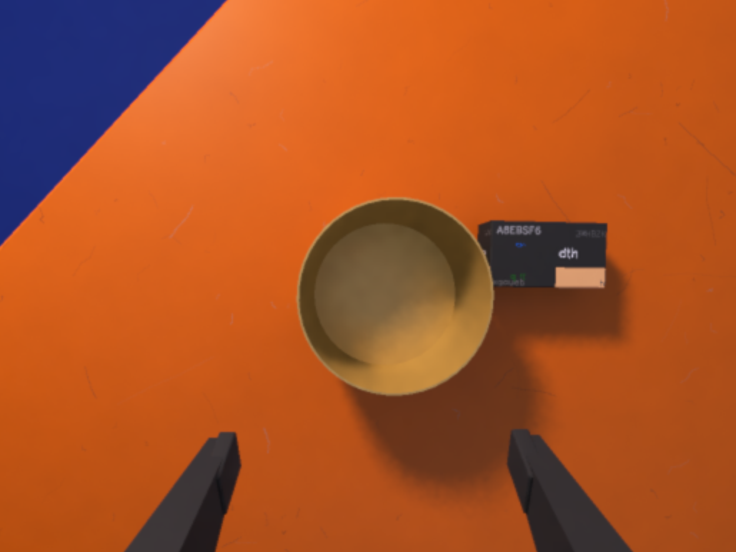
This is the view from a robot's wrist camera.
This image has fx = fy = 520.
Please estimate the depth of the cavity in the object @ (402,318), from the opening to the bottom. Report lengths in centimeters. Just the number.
5
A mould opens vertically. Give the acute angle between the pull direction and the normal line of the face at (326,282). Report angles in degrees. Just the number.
0
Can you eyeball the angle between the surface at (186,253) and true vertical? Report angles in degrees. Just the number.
90
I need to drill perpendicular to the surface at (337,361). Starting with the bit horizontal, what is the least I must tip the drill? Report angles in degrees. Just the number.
9
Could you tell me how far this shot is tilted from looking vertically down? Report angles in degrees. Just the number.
5
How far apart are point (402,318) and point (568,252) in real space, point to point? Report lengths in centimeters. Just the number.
11
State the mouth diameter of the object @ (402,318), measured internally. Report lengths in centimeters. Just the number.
10
